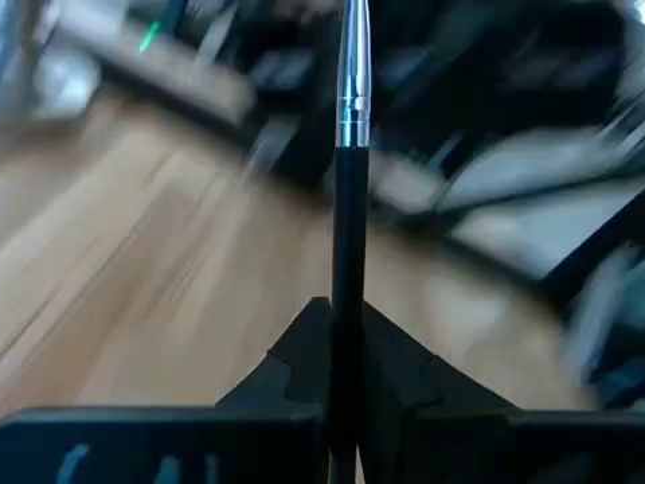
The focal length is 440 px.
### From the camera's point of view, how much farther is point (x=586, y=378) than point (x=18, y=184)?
6.6 inches

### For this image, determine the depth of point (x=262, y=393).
2.4 inches

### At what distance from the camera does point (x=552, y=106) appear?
8.3 inches

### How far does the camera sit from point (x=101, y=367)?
9.3 inches

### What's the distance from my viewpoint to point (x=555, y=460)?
1.5 inches

